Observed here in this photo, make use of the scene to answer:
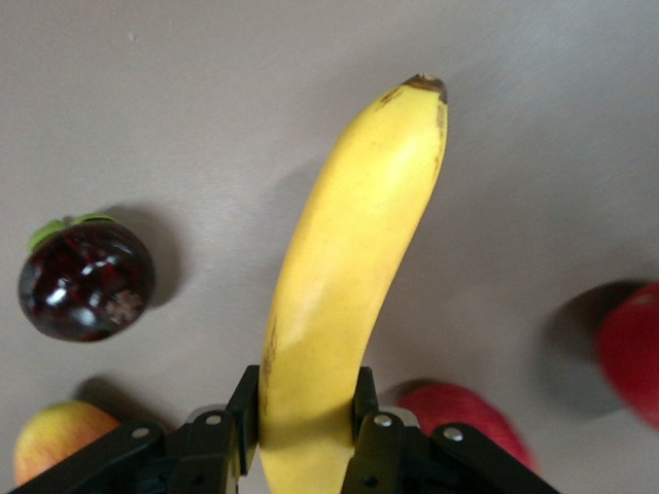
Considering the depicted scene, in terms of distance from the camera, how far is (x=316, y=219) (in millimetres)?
119

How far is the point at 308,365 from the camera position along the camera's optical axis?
0.407 feet

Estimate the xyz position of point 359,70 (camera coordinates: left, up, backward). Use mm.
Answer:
(-14, 92, -203)

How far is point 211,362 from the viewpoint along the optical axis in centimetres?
24.3

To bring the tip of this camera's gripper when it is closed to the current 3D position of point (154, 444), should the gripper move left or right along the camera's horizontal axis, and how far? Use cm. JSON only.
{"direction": "left", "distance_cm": 3.7}

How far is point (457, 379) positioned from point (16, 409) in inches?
10.99

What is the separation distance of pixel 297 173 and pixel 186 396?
0.155m

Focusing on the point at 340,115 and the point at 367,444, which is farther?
the point at 340,115

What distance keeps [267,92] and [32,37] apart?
124 millimetres

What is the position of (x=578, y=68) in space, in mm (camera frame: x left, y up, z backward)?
(-123, 92, -199)

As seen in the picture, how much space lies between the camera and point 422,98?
0.114m

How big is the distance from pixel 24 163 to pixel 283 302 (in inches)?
7.60

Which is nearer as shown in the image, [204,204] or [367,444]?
[367,444]

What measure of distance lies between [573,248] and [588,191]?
3.1cm

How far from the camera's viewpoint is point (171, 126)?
21.2 cm

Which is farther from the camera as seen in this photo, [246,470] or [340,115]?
[340,115]

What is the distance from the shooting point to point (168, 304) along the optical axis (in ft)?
0.771

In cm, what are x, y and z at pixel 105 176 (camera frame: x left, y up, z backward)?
(12.6, 4.1, -21.9)

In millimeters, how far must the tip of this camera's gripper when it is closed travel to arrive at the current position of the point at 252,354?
85

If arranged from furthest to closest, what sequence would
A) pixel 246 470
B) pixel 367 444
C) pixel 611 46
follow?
pixel 611 46
pixel 246 470
pixel 367 444

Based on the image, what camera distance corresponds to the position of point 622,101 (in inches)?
7.92

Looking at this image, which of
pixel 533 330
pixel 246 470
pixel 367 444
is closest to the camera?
pixel 367 444

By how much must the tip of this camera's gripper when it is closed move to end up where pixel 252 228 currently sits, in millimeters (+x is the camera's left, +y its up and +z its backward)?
(34, 75, -59)

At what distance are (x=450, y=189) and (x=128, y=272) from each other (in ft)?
0.554

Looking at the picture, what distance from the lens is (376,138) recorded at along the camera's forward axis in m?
0.113

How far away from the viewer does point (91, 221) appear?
19.2cm

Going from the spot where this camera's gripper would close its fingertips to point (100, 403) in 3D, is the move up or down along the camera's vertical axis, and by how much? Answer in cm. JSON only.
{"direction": "down", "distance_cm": 3.5}
